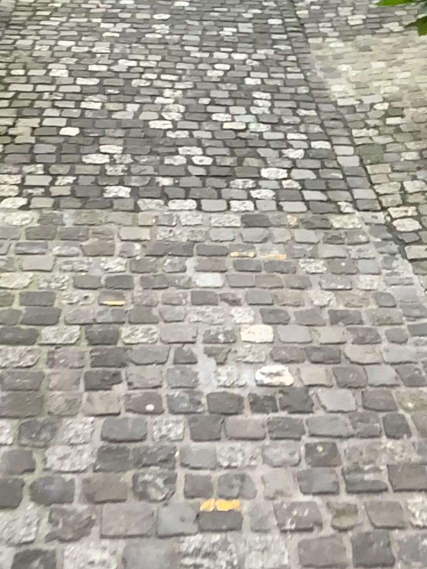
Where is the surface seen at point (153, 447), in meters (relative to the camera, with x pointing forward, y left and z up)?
(2.24, 0.14, -0.38)

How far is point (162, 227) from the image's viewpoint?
10.8ft

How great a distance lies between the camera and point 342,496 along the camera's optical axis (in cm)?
210

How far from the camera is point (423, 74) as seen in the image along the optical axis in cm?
470

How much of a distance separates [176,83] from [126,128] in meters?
0.61

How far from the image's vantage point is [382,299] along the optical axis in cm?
286

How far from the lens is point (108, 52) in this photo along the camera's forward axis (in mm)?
5007

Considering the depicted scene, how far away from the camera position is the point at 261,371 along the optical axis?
2.52 meters

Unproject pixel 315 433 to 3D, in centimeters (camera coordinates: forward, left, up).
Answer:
(229, -25, -36)

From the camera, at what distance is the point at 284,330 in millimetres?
2696

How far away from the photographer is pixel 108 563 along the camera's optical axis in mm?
1911

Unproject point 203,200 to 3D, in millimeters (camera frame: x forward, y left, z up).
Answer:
(3478, 36, 307)

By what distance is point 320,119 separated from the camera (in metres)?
4.21
